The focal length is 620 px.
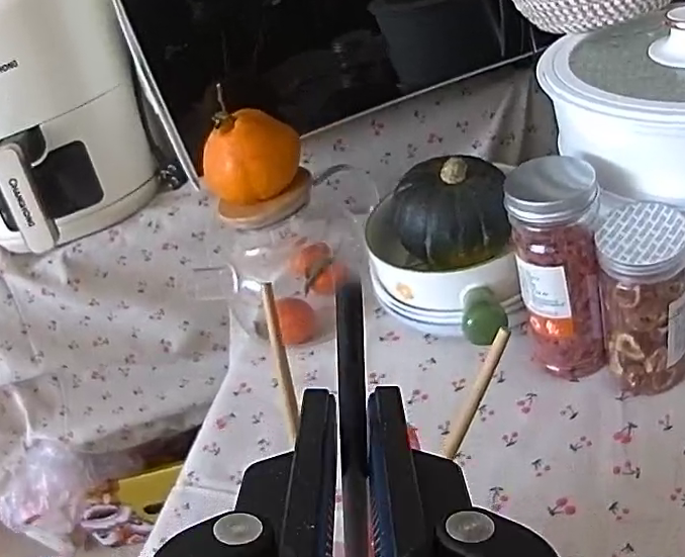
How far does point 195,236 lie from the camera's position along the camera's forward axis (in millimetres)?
670

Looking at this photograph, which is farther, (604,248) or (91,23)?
(91,23)

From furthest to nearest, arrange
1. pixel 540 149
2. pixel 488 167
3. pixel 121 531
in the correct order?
pixel 121 531 → pixel 540 149 → pixel 488 167

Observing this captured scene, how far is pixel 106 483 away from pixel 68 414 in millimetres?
103

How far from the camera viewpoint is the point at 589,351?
1.312ft

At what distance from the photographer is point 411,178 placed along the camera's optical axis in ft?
1.59

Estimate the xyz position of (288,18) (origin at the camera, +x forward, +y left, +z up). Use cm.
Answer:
(53.9, 5.1, 23.9)

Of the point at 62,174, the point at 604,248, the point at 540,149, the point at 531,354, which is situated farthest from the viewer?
the point at 540,149

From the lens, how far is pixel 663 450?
0.34 meters

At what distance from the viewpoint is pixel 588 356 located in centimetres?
40.3

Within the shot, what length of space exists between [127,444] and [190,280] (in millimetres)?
223

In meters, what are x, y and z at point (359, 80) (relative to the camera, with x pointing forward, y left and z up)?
(0.588, -0.016, 0.193)

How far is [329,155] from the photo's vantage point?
0.65m

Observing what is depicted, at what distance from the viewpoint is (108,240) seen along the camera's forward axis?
65.7cm

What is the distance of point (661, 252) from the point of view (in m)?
0.32

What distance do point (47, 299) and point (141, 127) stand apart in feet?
0.73

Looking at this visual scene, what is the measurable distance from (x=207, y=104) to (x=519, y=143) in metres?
0.35

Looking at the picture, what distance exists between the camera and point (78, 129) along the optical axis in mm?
603

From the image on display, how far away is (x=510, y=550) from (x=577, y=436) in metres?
0.33

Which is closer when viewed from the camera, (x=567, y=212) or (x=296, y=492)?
(x=296, y=492)

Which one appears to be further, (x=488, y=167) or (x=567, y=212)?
(x=488, y=167)

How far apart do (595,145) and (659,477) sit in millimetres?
210

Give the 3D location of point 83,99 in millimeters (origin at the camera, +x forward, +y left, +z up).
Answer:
(597, 274, 185)
